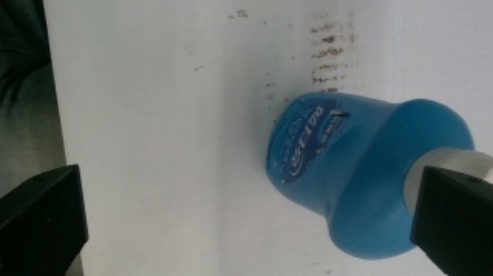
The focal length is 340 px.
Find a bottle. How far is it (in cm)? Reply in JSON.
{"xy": [354, 145], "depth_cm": 17.3}
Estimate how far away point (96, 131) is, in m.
0.293
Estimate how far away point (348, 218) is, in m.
0.168
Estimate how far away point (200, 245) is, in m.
0.318
